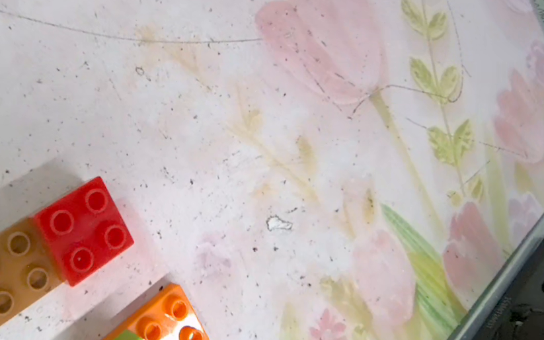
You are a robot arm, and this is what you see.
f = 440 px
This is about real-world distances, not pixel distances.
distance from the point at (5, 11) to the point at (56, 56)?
30 millimeters
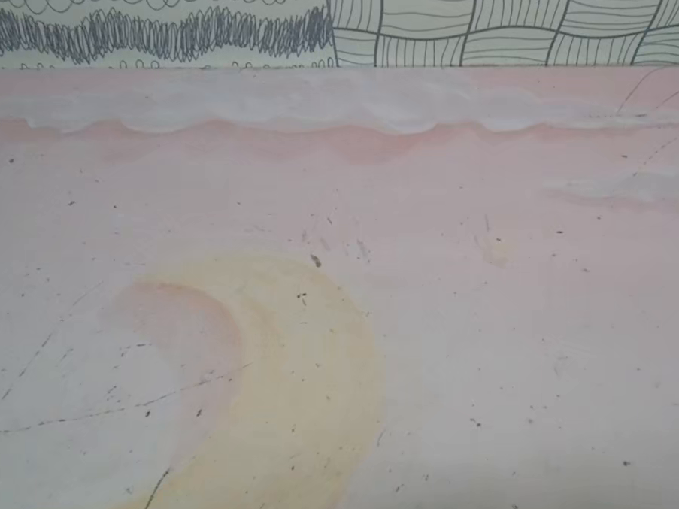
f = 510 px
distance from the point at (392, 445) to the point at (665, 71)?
320 millimeters
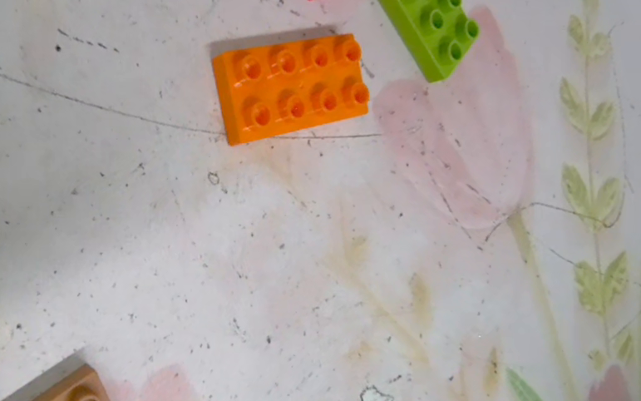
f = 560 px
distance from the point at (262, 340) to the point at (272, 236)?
37 millimeters
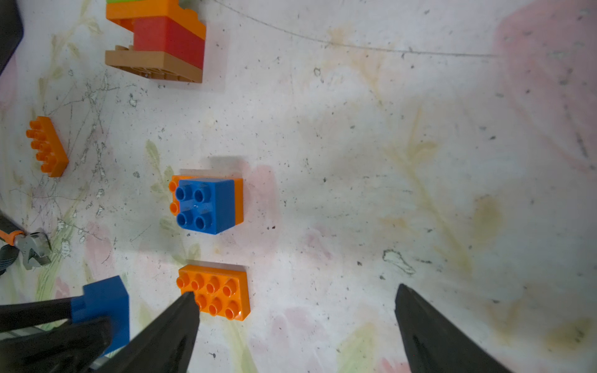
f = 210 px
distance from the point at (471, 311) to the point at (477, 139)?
83 millimeters
